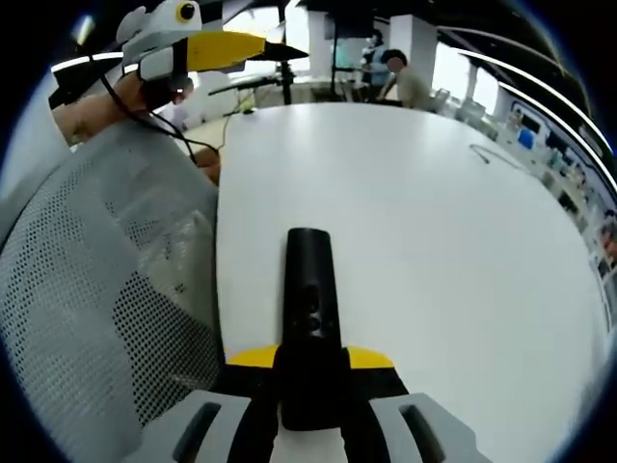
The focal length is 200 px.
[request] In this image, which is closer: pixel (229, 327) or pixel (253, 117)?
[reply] Pixel (229, 327).
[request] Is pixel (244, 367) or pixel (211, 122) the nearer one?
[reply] Pixel (244, 367).
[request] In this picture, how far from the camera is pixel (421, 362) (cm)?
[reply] Around 11.3 centimeters.
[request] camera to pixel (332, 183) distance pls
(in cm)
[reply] Around 24.2 centimeters.
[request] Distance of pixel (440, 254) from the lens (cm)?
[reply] Around 17.2 centimeters.
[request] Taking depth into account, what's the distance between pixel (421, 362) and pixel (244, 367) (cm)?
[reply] Around 11.8 centimeters.
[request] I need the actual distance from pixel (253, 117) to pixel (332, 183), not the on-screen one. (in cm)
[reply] Around 42.3 centimeters.
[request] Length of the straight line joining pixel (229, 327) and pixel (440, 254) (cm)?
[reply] Around 19.7 centimeters.
